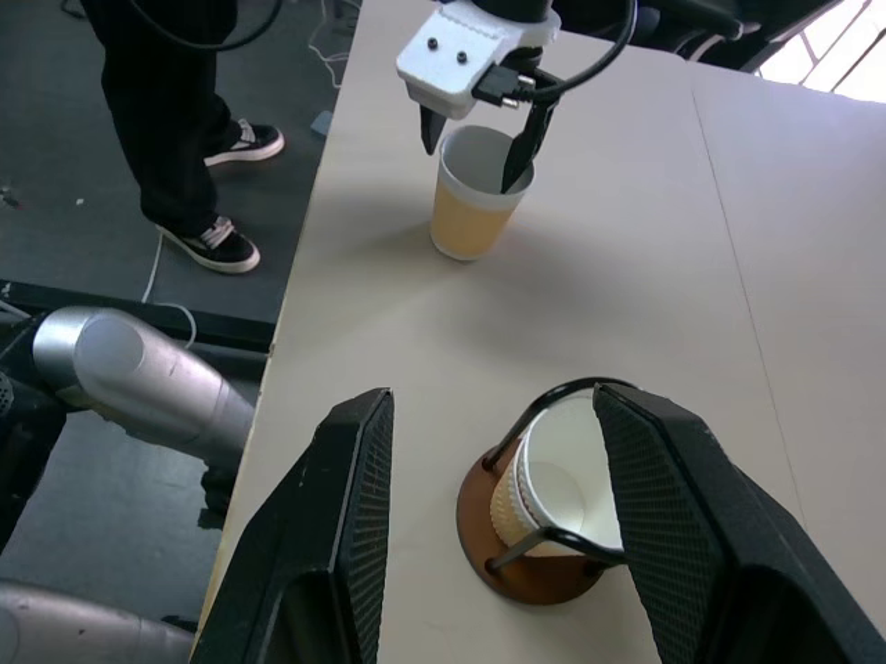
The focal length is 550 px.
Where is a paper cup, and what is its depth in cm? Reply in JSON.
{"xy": [472, 208], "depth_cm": 37.7}
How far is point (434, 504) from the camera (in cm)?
34.4
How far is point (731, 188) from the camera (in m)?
0.548
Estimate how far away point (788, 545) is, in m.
0.062
